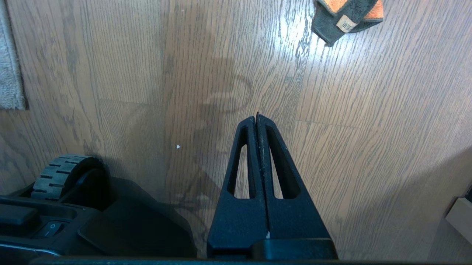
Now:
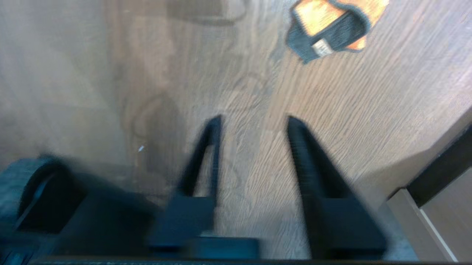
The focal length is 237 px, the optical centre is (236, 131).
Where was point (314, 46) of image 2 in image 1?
[337, 24]
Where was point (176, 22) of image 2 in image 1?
[219, 19]
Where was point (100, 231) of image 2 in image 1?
[130, 225]
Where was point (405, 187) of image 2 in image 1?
[464, 197]
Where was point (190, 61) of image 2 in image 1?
[229, 53]
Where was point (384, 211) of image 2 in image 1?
[445, 233]
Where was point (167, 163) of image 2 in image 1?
[200, 164]
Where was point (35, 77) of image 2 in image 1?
[100, 74]
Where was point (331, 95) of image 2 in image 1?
[360, 81]
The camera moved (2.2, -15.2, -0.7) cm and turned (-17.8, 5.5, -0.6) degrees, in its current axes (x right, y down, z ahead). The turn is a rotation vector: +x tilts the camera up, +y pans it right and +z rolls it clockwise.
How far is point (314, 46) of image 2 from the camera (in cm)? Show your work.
Same point in image 1: (337, 24)
Lens distortion: small
Corrected for the turn = (337, 24) rotated by (17.8, -5.5, 0.6) degrees = (331, -74)
Parallax in y = -74 − 46 = -120 px
Pixels from centre = -74 − 131 = -205 px
Depth = (focal length × move down − pixels from centre × move ahead) ÷ parallax = (237 × (-15.2) − (-205) × (-0.7)) ÷ (-120) = (-3602.4 − 143.5) ÷ (-120) = -3745.9 ÷ (-120) = 31.2 cm
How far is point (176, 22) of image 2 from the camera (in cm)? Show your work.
Same point in image 1: (219, 19)
Lens distortion: small
Corrected for the turn = (219, 19) rotated by (17.8, -5.5, 0.6) degrees = (191, -94)
Parallax in y = -94 − 22 = -116 px
Pixels from centre = -94 − 131 = -225 px
Depth = (focal length × move down − pixels from centre × move ahead) ÷ parallax = (237 × (-15.2) − (-225) × (-0.7)) ÷ (-116) = (-3602.4 − 157.5) ÷ (-116) = -3759.9 ÷ (-116) = 32.4 cm
